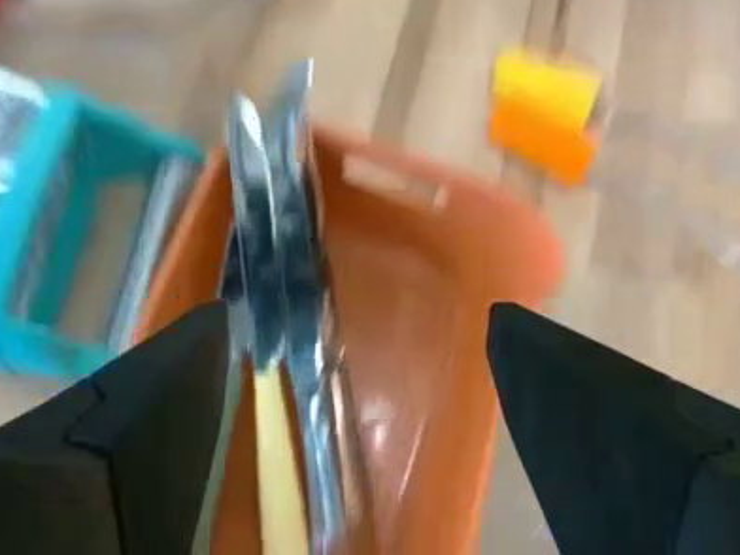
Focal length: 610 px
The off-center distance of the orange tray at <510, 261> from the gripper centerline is seventy-five millimetres to the right.
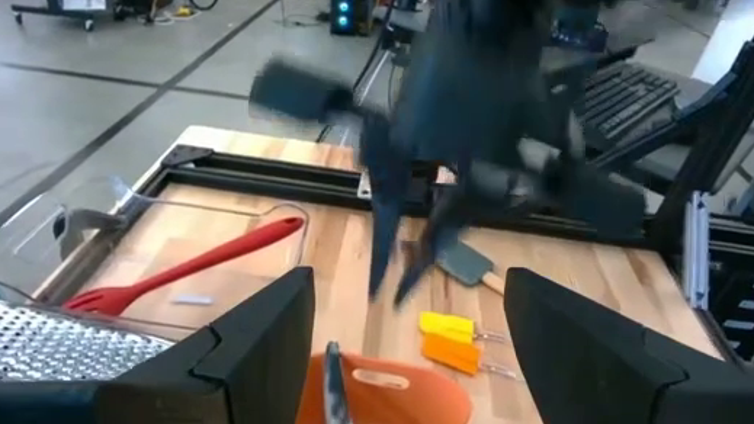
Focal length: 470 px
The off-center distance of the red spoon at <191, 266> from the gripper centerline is one hundred ninety-two millimetres to the left.
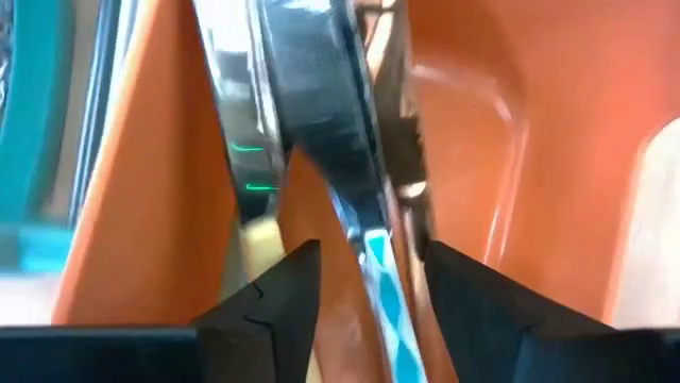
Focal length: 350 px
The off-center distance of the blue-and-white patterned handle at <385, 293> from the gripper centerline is two millimetres to the right.
